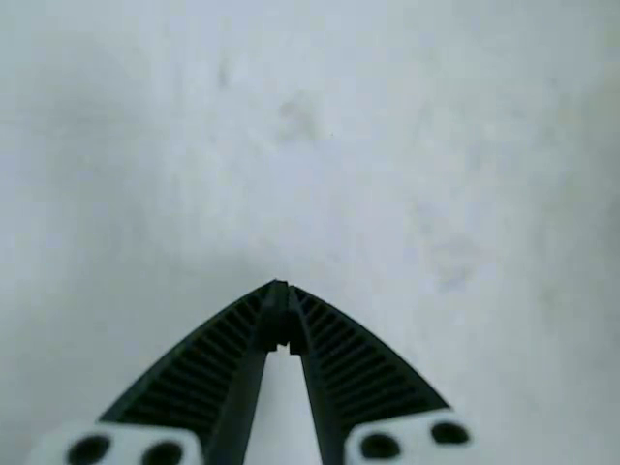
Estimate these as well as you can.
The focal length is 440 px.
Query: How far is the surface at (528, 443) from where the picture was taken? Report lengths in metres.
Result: around 0.136 meters
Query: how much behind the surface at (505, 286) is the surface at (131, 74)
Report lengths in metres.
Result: around 0.038 meters
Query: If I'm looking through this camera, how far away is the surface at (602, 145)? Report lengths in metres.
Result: around 0.149 meters
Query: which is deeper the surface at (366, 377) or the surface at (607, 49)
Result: the surface at (607, 49)
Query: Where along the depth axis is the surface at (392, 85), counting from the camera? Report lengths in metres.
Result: around 0.165 meters
